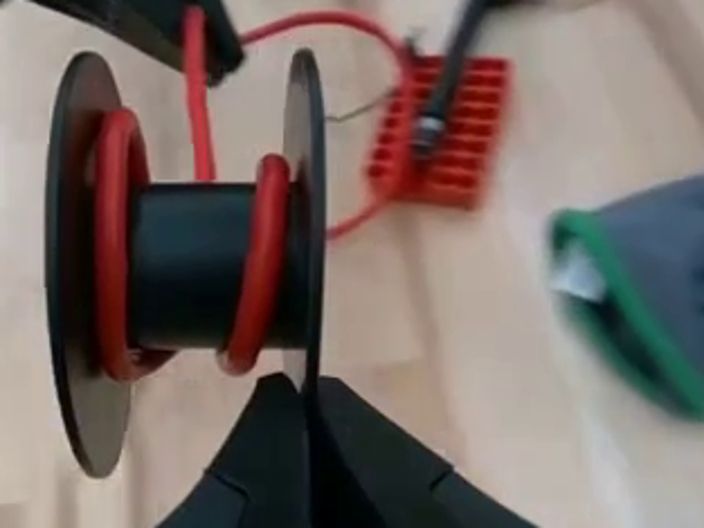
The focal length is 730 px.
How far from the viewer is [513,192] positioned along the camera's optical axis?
0.303 meters

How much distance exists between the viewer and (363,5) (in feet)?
1.208

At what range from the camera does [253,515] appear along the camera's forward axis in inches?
2.50

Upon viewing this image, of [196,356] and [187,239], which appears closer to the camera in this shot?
[187,239]

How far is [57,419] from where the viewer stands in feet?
0.993

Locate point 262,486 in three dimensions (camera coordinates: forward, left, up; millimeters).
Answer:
(69, 9, -21)

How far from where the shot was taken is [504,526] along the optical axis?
2.58 inches

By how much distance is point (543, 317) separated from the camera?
0.912 ft

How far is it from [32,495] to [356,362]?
14.9 cm

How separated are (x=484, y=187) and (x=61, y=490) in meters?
0.214

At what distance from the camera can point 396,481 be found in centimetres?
7.3

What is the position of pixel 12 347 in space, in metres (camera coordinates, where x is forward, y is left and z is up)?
(0.326, 0.162, -0.040)

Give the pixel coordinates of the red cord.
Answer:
(113,237)

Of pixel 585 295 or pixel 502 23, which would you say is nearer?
pixel 585 295

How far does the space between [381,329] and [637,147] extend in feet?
0.390

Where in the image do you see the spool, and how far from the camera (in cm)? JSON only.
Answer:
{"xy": [187, 257], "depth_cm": 11.0}

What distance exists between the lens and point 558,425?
26.0 centimetres

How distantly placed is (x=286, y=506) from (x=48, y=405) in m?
0.277

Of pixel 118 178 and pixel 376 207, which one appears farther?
pixel 376 207
